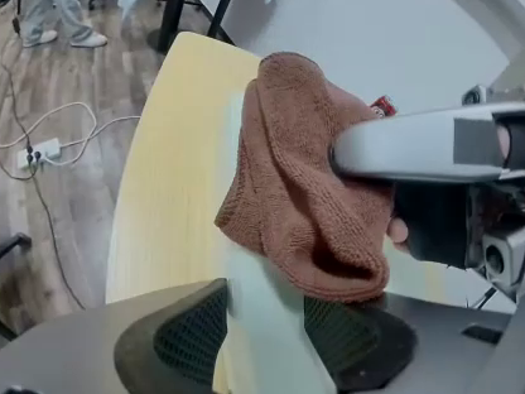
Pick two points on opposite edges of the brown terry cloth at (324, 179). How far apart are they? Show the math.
Physical span: about 8.7 cm
Opposite edges: (237, 160), (391, 195)
Span in pixels = sqrt((391 - 237)^2 + (195 - 160)^2) = 158 px
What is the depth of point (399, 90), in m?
0.789
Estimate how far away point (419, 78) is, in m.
0.697
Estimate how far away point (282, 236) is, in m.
0.095
